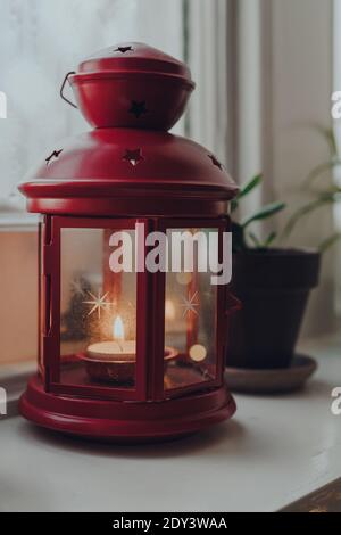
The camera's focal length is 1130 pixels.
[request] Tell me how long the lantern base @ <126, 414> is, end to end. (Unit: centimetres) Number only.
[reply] 11.5
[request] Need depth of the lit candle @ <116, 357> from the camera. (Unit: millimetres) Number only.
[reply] 633
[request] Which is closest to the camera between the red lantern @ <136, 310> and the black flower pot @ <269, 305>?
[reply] red lantern
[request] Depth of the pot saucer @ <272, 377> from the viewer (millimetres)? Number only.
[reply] 750
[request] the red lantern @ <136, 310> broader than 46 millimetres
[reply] yes
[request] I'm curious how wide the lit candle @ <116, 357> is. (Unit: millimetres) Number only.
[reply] 36
